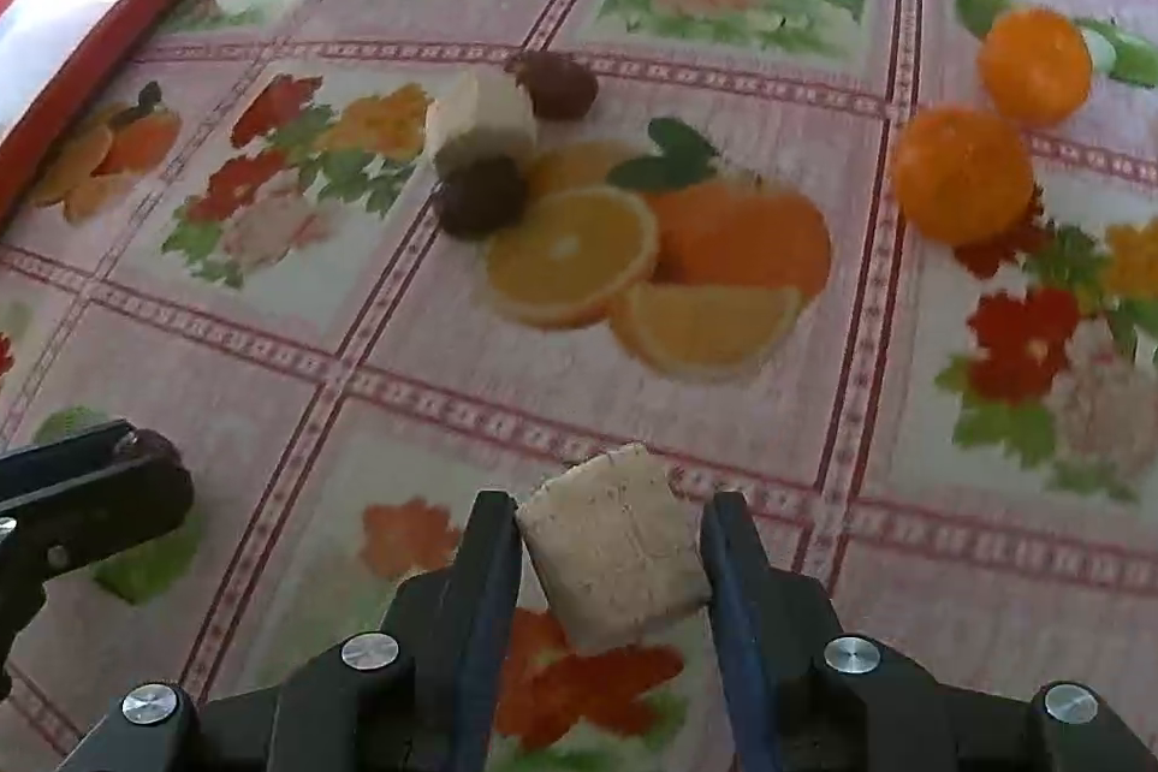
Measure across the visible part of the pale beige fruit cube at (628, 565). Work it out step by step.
Real size ~ 2.8 cm
Opposite edges: (586, 459), (656, 632)
Size in pixels = sqrt((656 - 586)**2 + (632 - 459)**2) = 187 px
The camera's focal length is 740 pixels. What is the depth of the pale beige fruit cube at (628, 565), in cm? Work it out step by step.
Distance from the camera = focal length * real size / size in pixels = 740 * 2.8 / 187 = 11.1 cm
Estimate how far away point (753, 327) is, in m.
0.170
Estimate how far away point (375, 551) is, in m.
0.153
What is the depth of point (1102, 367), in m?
0.149
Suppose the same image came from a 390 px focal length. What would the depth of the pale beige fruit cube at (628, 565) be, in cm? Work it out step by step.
Distance from the camera = focal length * real size / size in pixels = 390 * 2.8 / 187 = 5.8 cm
